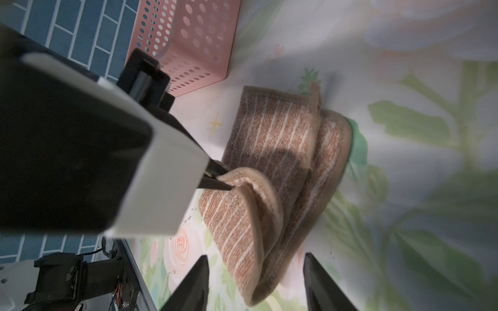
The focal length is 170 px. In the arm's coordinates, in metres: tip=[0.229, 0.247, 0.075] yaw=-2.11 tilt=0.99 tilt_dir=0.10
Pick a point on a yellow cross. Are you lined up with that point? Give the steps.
Yellow cross: pixel (215, 123)
Where the gripper would land, going straight down: (303, 244)
Error right in the picture ≈ -0.124 m
Error up in the picture ≈ 0.137 m
Picture right, in the arm's axes = (cos(yaw), sin(yaw)) = (cos(-2.11), sin(-2.11)) = (-0.513, -0.858)
Picture up, in the arm's axes = (-sin(yaw), cos(yaw)) = (0.858, -0.513)
Move = error right * picture right + error up * picture up = -0.124 * (-0.513, -0.858) + 0.137 * (0.858, -0.513) = (0.181, 0.036) m
Target = tip + move = (0.229, 0.247) + (0.181, 0.036) = (0.410, 0.283) m
Distance to move = sqrt(0.181^2 + 0.036^2) = 0.185 m
Lined up (within 0.02 m)? 0.185 >= 0.02, so no
